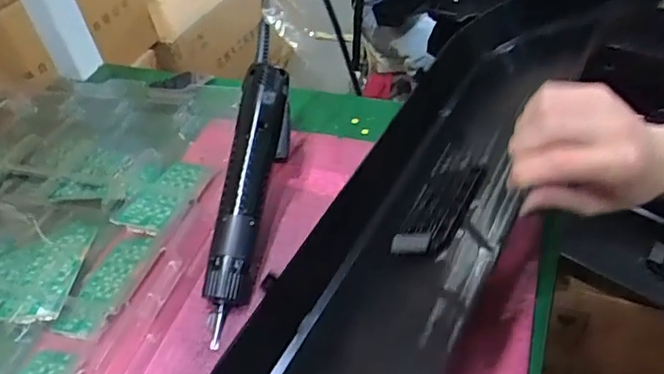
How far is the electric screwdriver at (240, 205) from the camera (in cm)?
44.7
